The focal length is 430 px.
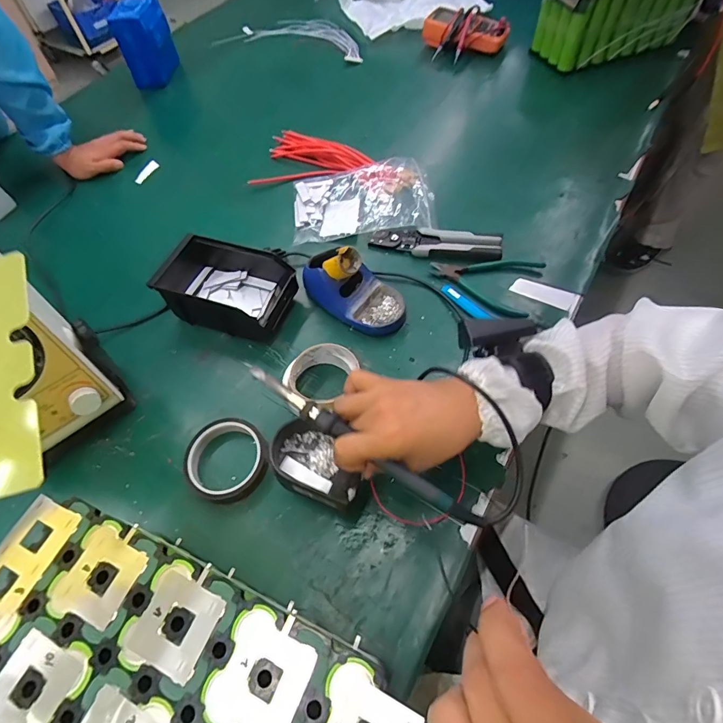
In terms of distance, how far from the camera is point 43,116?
690 mm

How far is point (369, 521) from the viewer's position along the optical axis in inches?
17.75

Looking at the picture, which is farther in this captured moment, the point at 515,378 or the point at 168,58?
the point at 168,58

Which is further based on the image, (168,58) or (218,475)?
(168,58)

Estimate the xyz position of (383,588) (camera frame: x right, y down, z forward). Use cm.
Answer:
(1.9, 21.2, 41.5)

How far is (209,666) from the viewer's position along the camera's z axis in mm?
277

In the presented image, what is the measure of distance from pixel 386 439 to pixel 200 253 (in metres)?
0.43

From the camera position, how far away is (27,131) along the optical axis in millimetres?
705

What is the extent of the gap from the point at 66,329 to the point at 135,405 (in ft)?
0.41

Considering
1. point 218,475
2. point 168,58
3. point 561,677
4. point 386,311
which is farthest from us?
point 168,58

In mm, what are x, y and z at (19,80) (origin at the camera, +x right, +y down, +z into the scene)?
(-549, -452, 638)

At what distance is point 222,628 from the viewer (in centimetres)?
28.7

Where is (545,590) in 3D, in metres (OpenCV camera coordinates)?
(0.204, 0.256, 0.503)

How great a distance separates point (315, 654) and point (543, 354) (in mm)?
302

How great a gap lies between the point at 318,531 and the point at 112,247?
591 millimetres

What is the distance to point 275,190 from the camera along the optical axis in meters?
0.71

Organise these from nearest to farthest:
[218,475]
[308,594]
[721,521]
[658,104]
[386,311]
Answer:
1. [721,521]
2. [308,594]
3. [218,475]
4. [386,311]
5. [658,104]

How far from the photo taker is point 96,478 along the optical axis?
48.7 cm

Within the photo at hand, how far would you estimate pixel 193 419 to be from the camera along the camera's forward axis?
0.53 metres

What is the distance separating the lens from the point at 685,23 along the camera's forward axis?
0.95 metres

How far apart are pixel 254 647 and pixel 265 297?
16.52 inches

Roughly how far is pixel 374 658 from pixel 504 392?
0.26 m
